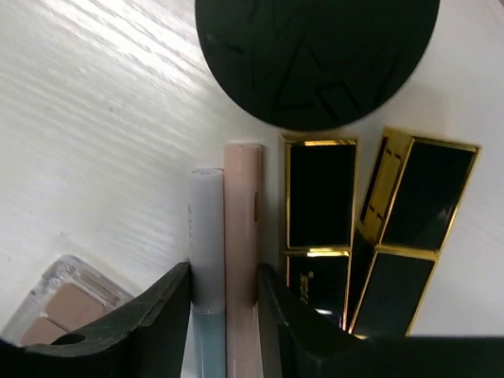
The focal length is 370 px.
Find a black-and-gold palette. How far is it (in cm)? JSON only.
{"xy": [321, 203], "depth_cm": 11.8}
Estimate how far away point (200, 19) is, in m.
0.095
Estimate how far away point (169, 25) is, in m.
0.119
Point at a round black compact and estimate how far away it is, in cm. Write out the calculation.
Pixel: (317, 46)
Endpoints: (208, 65), (416, 65)
Size in pixels = 416 - 208 = 208 px
Actual size: about 5.6 cm
Depth = focal length * actual size / size in pixels = 370 * 5.6 / 208 = 10.0 cm
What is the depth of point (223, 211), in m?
0.135
